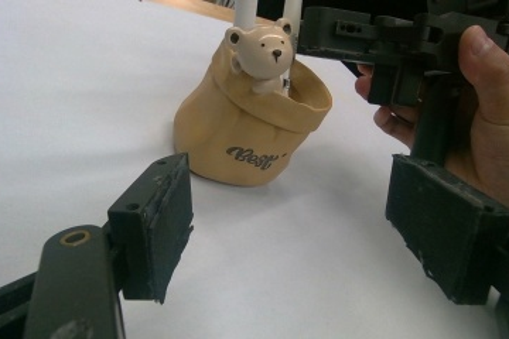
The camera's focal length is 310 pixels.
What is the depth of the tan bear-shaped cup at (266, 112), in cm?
18.8
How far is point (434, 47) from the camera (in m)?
0.167
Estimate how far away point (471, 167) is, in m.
0.217
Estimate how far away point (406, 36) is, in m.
0.169
